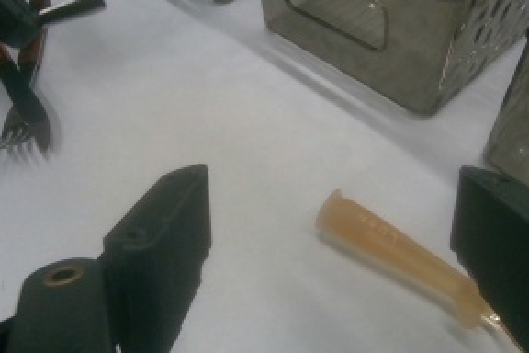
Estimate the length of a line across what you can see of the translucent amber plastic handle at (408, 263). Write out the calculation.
Actual size ~ 7.8 cm
Edge pixels: (324, 206), (484, 314)
Size in pixels = sqrt((484 - 324)**2 + (314 - 206)**2) = 193 px
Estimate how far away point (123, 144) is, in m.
0.243
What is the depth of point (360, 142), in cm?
22.8
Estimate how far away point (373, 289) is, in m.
0.176
